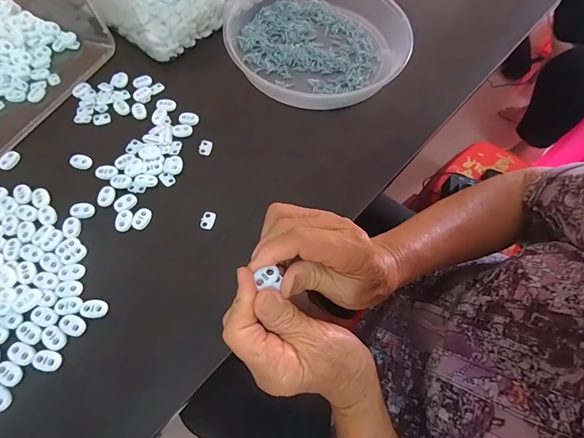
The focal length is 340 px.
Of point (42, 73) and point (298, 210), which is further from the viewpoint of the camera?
point (42, 73)

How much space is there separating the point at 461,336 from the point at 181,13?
1.560 ft

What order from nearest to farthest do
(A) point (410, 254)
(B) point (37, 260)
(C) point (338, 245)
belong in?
(C) point (338, 245) < (A) point (410, 254) < (B) point (37, 260)

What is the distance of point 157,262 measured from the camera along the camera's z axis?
35.7 cm

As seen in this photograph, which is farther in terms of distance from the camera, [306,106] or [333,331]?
[306,106]

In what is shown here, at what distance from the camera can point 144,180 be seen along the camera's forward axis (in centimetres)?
36.1

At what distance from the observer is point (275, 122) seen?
1.360ft

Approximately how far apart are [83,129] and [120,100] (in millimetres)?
55

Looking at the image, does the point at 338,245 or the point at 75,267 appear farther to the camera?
the point at 75,267

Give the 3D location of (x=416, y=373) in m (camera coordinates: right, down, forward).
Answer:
(0.114, 0.141, 0.312)

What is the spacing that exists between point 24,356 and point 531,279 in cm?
40.7

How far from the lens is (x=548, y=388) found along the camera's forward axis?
217 millimetres

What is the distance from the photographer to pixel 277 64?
0.450m

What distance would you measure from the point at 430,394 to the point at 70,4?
0.644m

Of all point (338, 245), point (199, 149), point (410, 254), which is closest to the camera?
point (338, 245)

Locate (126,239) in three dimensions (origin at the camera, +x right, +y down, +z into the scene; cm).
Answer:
(-16.8, 2.1, 34.6)

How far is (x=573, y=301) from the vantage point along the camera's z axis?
0.223 m

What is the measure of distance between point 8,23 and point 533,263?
634 millimetres

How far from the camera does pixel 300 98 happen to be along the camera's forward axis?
39.9 cm

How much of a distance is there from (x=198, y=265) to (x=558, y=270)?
0.326 metres

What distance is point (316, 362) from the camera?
0.220m

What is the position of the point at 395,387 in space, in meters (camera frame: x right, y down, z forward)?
(0.097, 0.158, 0.320)

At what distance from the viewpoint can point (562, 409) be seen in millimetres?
200
